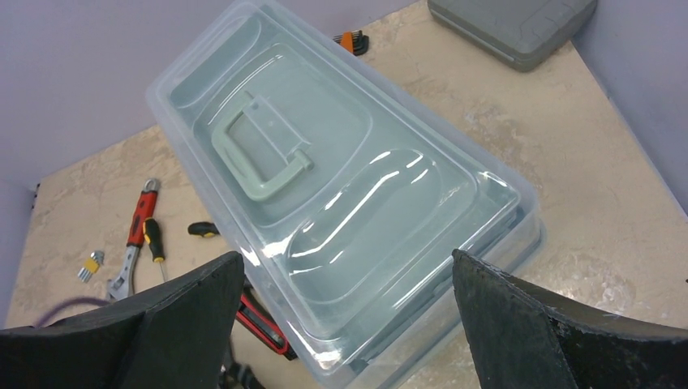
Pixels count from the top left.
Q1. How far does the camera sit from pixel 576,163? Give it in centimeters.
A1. Pixel 576,163 sits about 40.8 centimeters away.

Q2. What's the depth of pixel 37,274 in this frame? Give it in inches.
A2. Its depth is about 28.1 inches.

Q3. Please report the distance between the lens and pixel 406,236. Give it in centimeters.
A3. That's 24.5 centimeters.

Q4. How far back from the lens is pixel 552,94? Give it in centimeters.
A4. Roughly 44.7 centimeters.

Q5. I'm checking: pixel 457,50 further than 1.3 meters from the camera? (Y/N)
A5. N

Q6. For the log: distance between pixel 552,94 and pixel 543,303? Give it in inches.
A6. About 17.6 inches.

